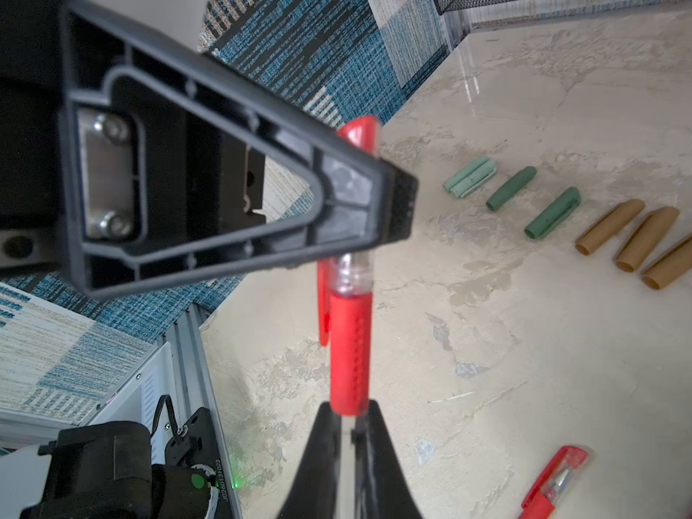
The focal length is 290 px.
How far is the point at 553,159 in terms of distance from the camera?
1.028 ft

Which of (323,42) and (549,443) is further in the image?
(323,42)

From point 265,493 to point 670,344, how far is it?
0.351 meters

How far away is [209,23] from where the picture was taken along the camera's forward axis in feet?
1.308

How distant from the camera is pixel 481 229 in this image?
0.315 m

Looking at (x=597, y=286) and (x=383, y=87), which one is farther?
(x=383, y=87)

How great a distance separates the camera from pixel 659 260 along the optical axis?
215mm

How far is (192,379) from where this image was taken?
1.443 ft

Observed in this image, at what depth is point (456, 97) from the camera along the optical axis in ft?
1.510

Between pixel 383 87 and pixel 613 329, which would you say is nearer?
pixel 613 329

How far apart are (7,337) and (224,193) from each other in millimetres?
581

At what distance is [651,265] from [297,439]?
338mm

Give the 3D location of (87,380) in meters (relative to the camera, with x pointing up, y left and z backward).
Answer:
(-0.198, 0.452, -0.516)

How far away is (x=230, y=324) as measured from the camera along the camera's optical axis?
46.2cm

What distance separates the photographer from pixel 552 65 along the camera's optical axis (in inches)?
15.25

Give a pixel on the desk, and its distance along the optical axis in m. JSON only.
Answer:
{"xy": [522, 360], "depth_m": 0.234}

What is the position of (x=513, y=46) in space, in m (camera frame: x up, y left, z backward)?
(0.316, -0.264, -0.455)

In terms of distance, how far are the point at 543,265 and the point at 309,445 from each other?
0.268 m
